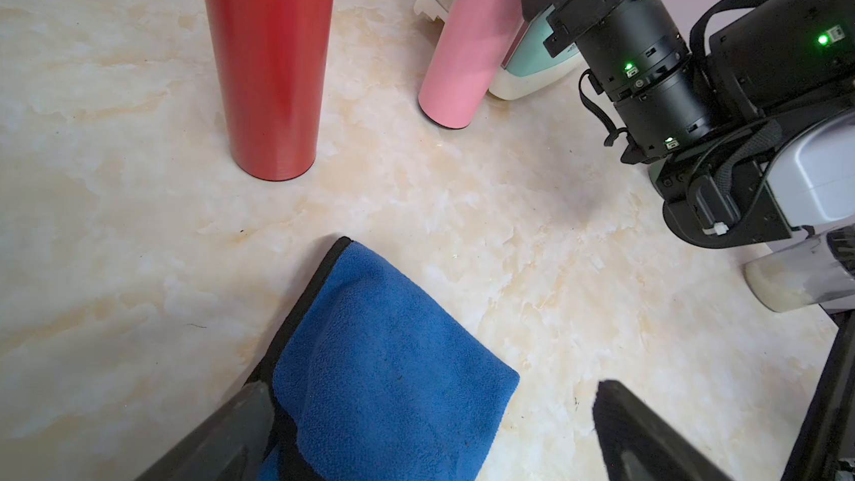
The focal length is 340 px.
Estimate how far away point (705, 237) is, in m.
0.244
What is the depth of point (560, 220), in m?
0.367
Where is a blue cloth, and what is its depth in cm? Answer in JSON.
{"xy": [392, 393], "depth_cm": 19.3}
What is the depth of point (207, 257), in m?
0.226
